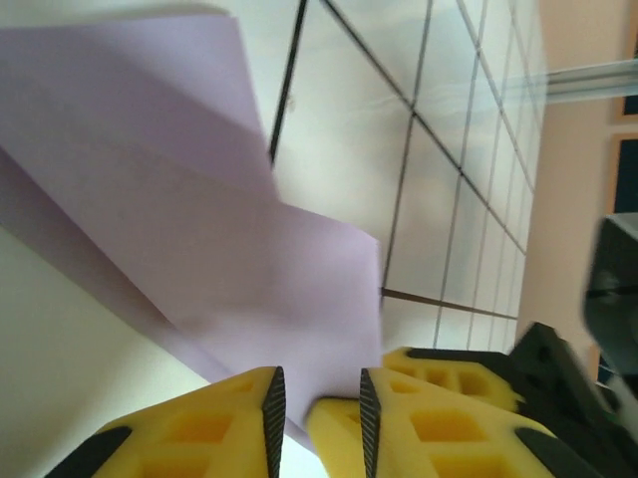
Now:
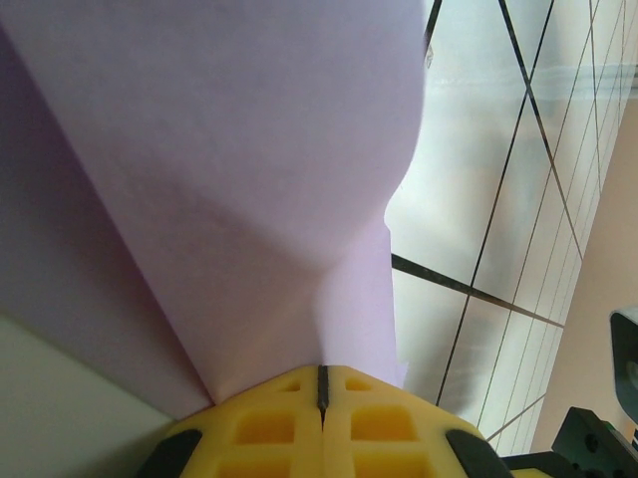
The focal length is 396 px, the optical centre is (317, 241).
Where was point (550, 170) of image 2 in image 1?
[459, 177]
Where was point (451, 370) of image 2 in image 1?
hidden
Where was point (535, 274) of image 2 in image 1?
[464, 271]
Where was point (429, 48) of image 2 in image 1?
[289, 96]
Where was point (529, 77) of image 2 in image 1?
[412, 102]
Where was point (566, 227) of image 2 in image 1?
[494, 226]
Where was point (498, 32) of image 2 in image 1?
[366, 72]
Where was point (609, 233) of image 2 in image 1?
[547, 227]
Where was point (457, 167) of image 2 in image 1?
[342, 187]
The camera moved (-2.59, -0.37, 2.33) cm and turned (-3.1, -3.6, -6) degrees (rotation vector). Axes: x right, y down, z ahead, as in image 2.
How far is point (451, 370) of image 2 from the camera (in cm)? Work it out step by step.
Same point in image 1: hidden, so can't triangulate
Depth ≈ 18.5 cm
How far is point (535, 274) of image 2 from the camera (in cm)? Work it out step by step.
Same point in image 1: (464, 271)
Lens distortion: small
With the camera's turn undone = (464, 271) rotated by (3.1, 3.6, 6) degrees = (489, 267)
Shift in x = 489 − 535 = -46 px
Pixels from centre = 489 − 317 = 172 px
Depth = (focal length × move right − pixels from centre × move ahead) ÷ shift = (396 × (-2.59) − 172 × 2.33) ÷ (-46) = (-1025.64 − 400.76) ÷ (-46) = -1426.4 ÷ (-46) = 31.0 cm
